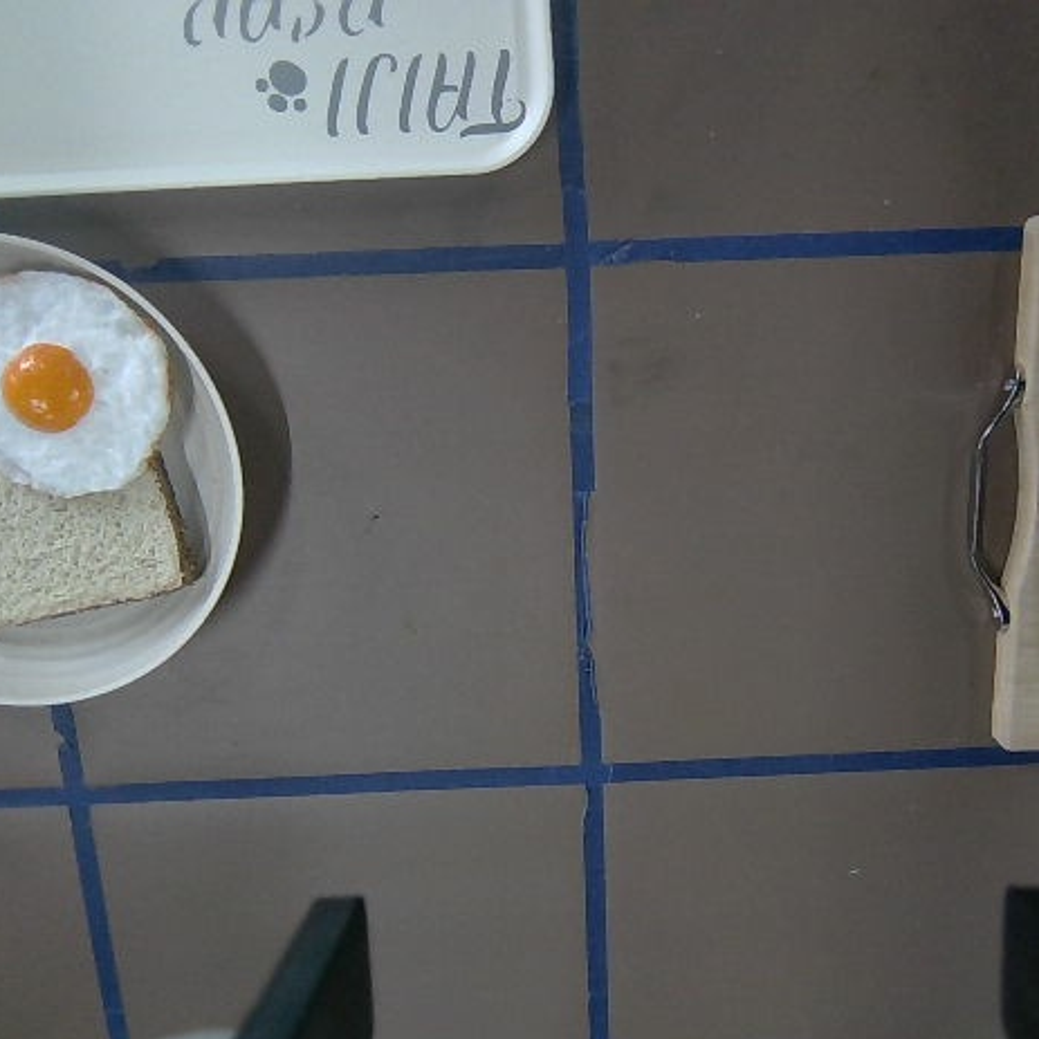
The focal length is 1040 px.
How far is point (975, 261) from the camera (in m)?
0.441
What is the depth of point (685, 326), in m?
0.444
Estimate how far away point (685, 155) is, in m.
0.427
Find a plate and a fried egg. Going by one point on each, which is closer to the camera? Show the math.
Plate: at (75, 656), depth ≈ 45.5 cm
Fried egg: at (50, 371), depth ≈ 40.8 cm
Depths: 40.8 < 45.5
Closer: fried egg
